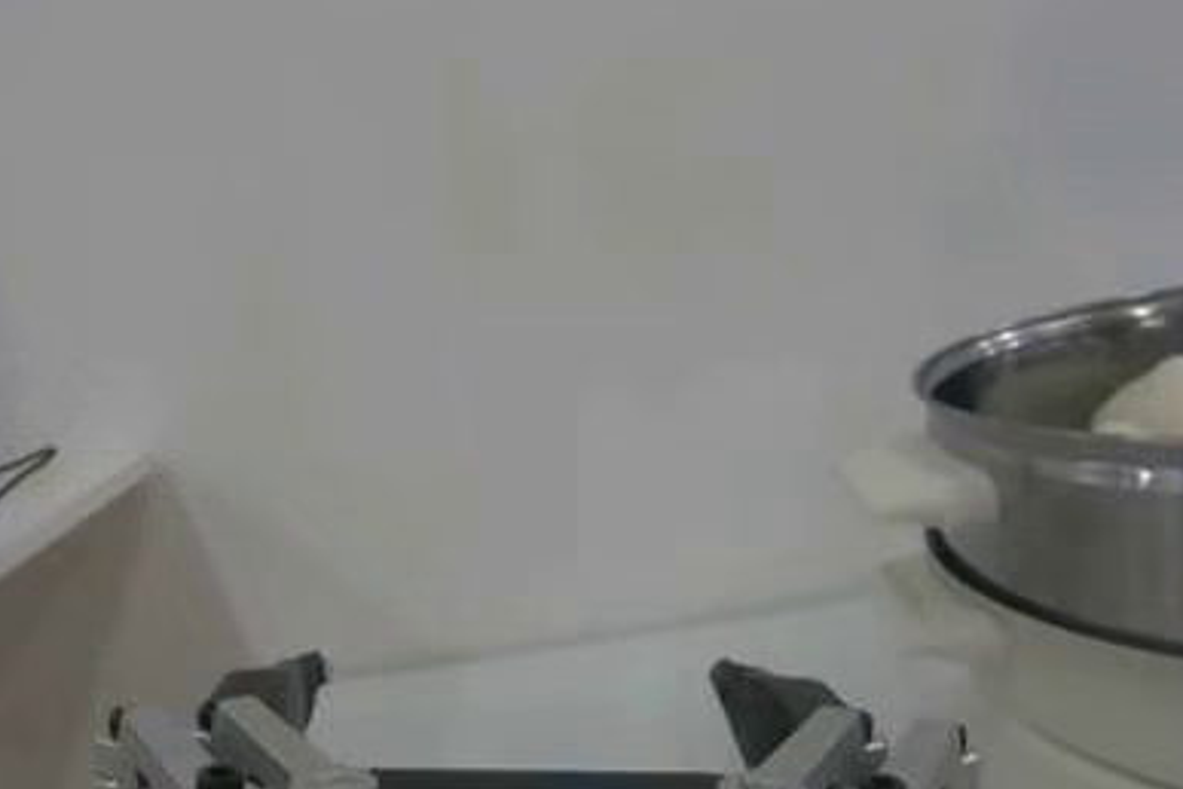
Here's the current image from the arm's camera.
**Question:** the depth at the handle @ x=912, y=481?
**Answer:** 0.404 metres

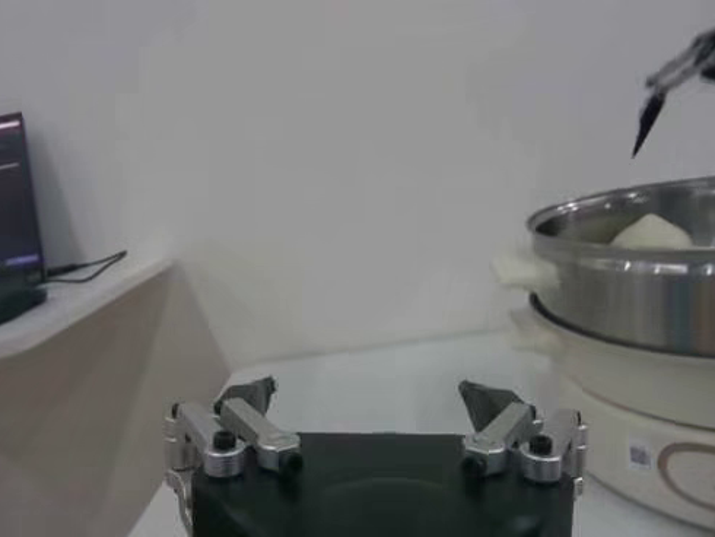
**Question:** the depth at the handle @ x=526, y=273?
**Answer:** 0.407 metres

